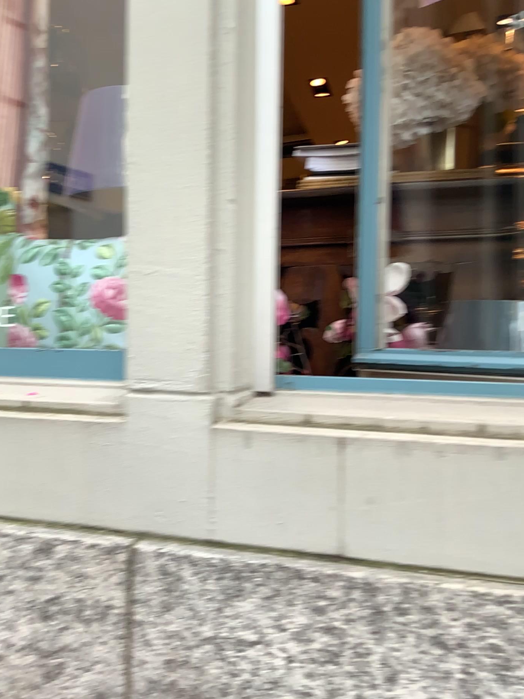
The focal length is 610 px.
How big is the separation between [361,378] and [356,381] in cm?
5

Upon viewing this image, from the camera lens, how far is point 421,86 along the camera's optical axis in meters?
1.35

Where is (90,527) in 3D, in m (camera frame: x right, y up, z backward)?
(-0.22, -0.23, -0.78)

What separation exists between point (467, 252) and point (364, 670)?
1021 mm

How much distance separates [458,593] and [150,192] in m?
0.57

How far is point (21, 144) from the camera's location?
1.35 meters

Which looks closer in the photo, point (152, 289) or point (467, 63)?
point (152, 289)

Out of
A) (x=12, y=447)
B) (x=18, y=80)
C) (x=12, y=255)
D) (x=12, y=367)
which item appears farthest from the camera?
(x=18, y=80)

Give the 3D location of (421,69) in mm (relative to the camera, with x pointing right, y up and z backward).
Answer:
(355, 621, -1346)

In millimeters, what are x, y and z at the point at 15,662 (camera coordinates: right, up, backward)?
(-314, -398, -782)

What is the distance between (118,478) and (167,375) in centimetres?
14

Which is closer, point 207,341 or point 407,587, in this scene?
point 407,587

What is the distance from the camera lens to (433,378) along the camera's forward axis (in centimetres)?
112

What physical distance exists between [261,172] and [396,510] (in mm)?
454

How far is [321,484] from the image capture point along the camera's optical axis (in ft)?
2.29

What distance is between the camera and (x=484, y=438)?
658mm

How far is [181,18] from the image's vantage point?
734 mm

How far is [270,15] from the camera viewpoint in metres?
0.80

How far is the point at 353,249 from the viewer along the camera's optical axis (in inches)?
56.3

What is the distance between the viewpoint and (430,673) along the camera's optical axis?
644mm

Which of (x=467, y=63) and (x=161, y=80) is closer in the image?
(x=161, y=80)

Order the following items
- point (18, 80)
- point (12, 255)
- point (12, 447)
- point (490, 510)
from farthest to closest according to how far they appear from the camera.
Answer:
1. point (18, 80)
2. point (12, 255)
3. point (12, 447)
4. point (490, 510)

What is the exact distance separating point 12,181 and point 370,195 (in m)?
0.78
